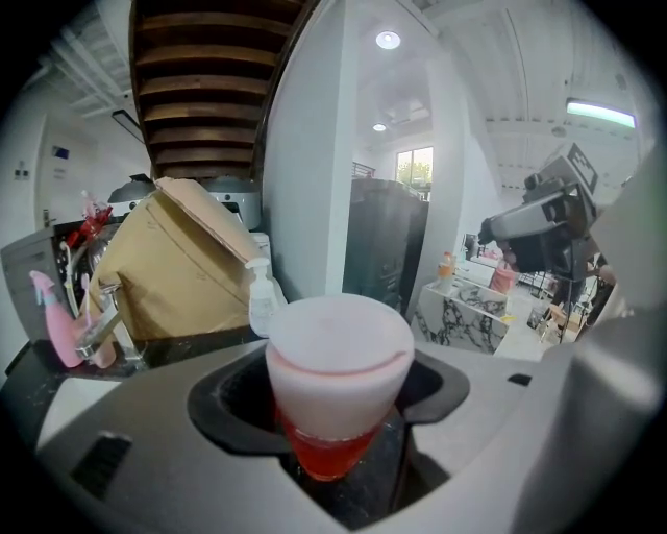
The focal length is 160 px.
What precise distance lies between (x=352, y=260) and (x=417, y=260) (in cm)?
72.2

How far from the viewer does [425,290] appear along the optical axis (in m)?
0.760

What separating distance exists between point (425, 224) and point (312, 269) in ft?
3.338

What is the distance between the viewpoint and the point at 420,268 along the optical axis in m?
1.172

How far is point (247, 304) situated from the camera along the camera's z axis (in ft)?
1.055

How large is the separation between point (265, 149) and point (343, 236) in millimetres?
2272

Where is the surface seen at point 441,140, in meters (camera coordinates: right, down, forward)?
(0.817, -0.928, 0.853)

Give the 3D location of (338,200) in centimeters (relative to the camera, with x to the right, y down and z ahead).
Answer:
(2.4, -25.8, 61.5)

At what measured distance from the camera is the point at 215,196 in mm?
949

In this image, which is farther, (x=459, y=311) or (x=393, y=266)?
(x=393, y=266)

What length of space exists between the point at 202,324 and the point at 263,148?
102.32 inches

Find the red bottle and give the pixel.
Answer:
[339, 366]

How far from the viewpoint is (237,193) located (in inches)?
40.97

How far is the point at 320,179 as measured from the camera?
65.5 centimetres

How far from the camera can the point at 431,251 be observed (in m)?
1.077

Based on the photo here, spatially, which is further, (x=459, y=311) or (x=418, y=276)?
(x=418, y=276)

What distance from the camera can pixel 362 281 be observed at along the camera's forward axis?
3.016ft

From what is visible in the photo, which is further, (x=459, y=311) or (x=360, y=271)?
(x=360, y=271)
